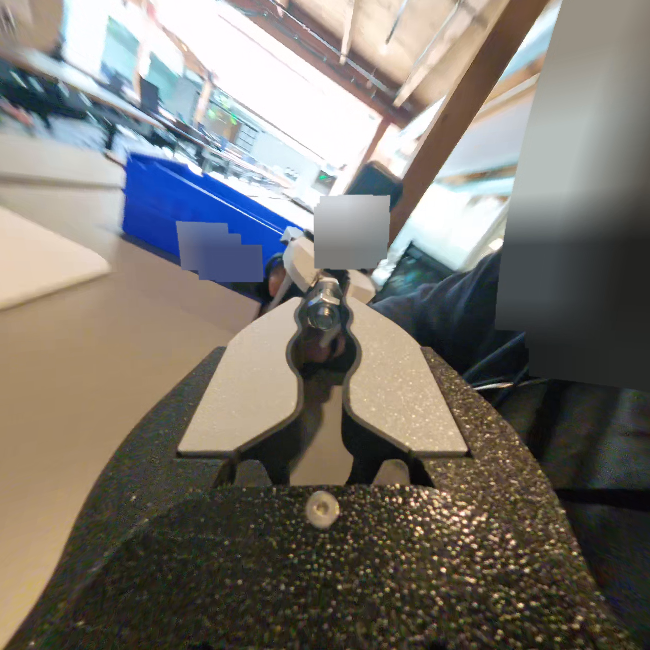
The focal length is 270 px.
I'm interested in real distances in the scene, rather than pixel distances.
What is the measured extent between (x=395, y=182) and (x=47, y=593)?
11.05 inches

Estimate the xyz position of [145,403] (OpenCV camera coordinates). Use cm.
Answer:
(-12.2, 5.3, 18.4)

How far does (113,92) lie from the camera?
382.7 centimetres

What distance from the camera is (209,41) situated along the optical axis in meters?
4.68

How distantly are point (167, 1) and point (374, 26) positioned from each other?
10.904 feet

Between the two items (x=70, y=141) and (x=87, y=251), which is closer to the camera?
(x=87, y=251)

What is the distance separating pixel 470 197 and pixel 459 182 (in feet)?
1.99

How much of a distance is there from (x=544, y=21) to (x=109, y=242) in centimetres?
310.3

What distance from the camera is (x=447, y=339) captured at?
385 mm

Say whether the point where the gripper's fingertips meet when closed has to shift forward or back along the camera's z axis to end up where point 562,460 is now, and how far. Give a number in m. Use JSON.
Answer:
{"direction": "forward", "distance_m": 0.079}

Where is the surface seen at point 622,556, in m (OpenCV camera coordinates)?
(0.190, 0.148, 0.175)

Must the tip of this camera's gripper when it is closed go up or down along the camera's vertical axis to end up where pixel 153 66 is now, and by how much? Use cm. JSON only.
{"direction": "up", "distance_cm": 434.9}

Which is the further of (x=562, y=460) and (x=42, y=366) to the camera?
(x=562, y=460)

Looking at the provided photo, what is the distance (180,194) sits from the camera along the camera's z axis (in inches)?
13.93

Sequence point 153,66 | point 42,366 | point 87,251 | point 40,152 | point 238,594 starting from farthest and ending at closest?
point 153,66 → point 40,152 → point 87,251 → point 42,366 → point 238,594

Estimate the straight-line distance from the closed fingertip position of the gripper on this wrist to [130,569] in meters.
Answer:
0.12

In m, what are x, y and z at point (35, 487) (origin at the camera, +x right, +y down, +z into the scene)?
(-0.132, 0.074, 0.124)

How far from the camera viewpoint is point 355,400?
0.07 metres

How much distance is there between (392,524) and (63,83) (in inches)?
101.95

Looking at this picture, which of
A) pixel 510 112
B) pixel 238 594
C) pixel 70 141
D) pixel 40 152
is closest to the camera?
pixel 238 594

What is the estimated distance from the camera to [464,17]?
2822 mm

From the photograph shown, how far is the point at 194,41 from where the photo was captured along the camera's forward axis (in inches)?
182.89

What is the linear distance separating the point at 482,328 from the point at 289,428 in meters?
0.35

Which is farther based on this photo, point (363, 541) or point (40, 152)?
point (40, 152)

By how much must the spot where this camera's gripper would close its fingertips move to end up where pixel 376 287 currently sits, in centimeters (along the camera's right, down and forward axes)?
(4.0, -1.7, 6.4)

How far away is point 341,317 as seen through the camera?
0.12 meters

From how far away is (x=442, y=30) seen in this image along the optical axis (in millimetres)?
3194
